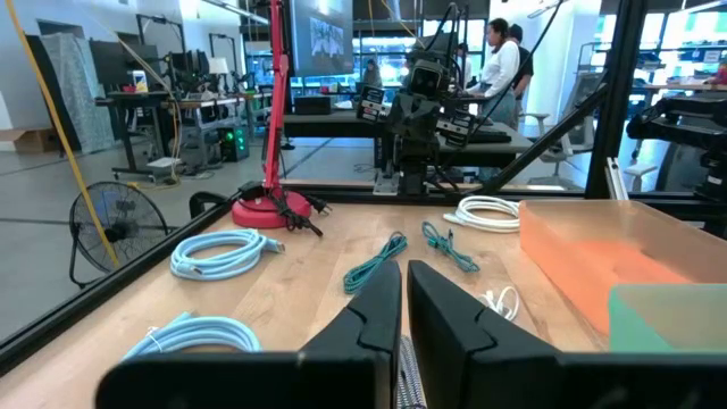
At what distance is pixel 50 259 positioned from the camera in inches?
103.06

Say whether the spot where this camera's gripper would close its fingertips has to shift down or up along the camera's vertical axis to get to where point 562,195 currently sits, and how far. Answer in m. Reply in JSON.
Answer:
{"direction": "up", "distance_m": 0.047}

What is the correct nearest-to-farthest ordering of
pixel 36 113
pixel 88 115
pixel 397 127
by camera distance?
1. pixel 397 127
2. pixel 88 115
3. pixel 36 113

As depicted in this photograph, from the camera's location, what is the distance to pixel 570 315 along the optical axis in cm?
41.0

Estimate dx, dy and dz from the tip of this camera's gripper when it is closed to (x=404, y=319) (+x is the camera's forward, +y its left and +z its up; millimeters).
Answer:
(293, -32, -103)

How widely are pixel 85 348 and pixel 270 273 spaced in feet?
0.698

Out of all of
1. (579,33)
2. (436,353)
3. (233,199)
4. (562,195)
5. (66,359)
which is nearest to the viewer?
(436,353)

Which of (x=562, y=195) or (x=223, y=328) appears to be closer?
(x=223, y=328)

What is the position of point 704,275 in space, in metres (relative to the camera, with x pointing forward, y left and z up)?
(0.436, -0.406, -0.080)

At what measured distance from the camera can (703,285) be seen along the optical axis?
0.332m

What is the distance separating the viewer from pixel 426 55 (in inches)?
24.51

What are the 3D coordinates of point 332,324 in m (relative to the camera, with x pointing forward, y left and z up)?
(0.068, 0.006, -0.022)

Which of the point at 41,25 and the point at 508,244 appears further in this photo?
the point at 41,25

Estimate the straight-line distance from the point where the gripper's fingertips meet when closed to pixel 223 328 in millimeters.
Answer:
308

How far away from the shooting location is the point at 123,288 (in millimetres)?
473

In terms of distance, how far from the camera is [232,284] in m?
0.482

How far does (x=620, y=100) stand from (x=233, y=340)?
0.772m

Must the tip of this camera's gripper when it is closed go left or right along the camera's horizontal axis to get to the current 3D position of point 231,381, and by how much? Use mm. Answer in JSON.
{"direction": "left", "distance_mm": 23}

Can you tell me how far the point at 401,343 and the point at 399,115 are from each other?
1.109ft

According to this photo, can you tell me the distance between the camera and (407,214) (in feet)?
2.401

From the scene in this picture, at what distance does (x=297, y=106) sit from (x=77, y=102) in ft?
15.262

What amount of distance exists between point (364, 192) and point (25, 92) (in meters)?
6.290

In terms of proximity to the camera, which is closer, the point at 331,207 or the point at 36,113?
the point at 331,207

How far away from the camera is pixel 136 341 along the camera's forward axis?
0.376 metres

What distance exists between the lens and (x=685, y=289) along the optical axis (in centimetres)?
33.2

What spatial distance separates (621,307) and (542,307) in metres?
0.113

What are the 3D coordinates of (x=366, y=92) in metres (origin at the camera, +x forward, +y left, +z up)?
(0.577, 0.000, 0.182)
